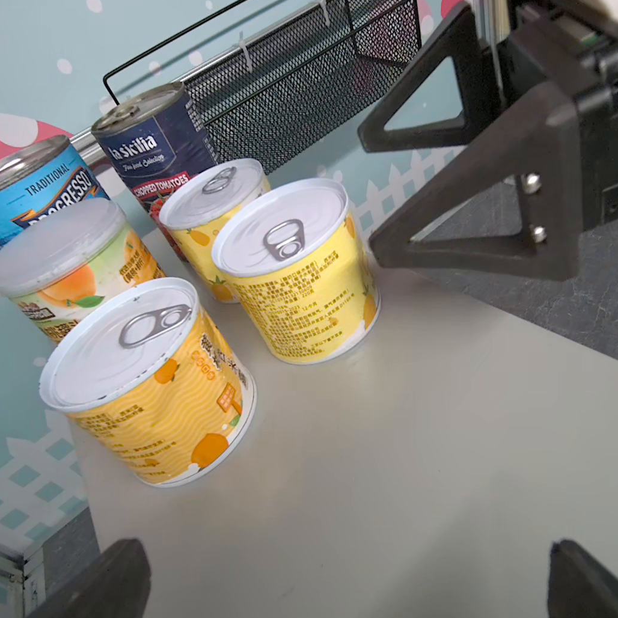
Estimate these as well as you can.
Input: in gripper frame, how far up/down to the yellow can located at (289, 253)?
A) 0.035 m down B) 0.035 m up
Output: B
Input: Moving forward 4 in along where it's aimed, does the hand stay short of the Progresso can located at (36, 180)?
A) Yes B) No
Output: A
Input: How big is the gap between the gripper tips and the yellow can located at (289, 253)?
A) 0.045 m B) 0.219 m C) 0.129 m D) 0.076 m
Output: C
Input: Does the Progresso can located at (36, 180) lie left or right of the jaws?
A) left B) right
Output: A
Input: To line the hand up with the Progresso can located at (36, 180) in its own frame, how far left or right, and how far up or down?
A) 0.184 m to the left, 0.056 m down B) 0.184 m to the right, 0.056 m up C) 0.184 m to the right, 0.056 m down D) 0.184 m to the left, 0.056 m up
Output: D
